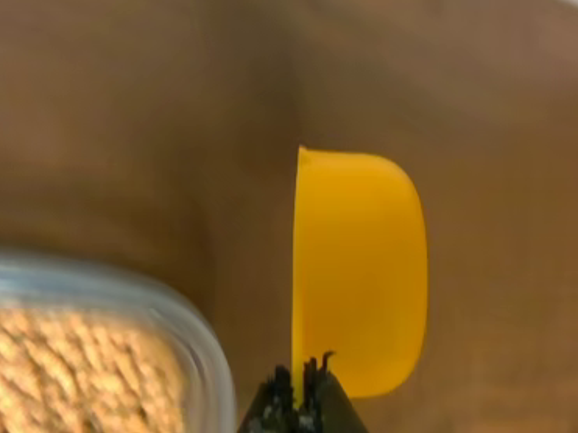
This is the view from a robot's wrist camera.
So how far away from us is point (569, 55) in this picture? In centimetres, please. Around 41 centimetres.
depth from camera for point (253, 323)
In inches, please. Around 10 inches.
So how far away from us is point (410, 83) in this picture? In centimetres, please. Around 33 centimetres.
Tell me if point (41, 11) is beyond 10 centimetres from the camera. Yes.
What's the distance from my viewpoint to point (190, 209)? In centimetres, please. Around 25 centimetres.
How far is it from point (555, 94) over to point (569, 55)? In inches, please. Around 2 inches.
